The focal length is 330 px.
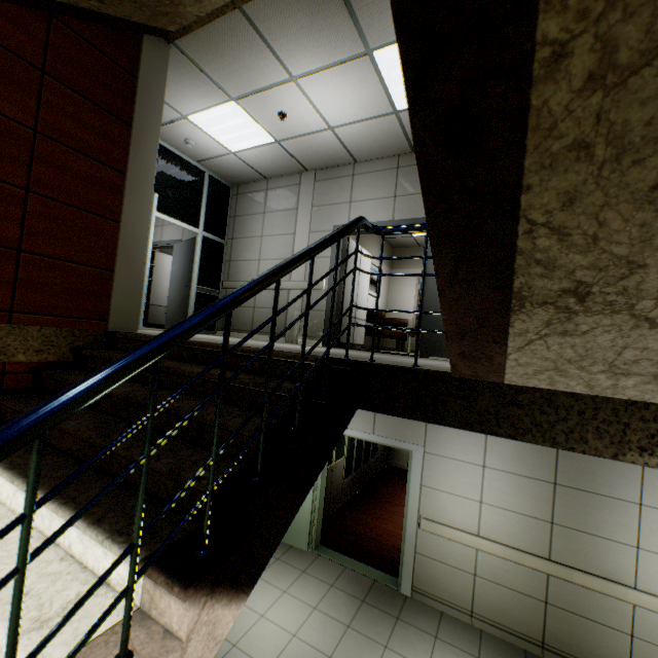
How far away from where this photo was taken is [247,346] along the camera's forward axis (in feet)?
8.86

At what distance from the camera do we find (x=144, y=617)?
111 cm

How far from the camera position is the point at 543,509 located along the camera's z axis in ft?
13.7

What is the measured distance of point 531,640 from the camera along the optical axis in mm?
4141

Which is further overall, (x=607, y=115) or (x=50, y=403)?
(x=50, y=403)

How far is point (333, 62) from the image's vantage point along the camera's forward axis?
3.76 metres

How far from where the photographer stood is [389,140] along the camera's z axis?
16.7ft

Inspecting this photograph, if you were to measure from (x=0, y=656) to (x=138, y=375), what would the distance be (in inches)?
68.1

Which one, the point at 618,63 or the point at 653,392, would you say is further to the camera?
the point at 653,392

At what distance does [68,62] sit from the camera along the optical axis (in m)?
2.88

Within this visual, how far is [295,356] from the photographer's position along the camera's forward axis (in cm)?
219

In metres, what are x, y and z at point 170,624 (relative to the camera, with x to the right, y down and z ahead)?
(-0.52, 0.97, 1.08)

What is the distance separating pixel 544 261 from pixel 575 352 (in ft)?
1.57

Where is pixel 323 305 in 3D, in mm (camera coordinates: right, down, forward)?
(-102, -417, 5930)

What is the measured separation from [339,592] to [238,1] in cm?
718

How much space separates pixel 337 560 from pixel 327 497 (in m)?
1.19

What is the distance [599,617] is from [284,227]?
7221 millimetres

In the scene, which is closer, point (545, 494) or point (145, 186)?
point (145, 186)

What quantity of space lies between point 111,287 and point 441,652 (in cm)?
565

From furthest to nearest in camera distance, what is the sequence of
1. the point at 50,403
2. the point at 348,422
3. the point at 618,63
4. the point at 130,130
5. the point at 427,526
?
1. the point at 427,526
2. the point at 130,130
3. the point at 348,422
4. the point at 50,403
5. the point at 618,63

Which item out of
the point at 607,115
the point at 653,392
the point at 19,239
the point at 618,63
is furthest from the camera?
the point at 19,239

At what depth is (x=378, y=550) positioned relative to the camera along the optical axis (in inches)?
230

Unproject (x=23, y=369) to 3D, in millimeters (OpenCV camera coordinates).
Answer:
(-2558, 340, 2752)
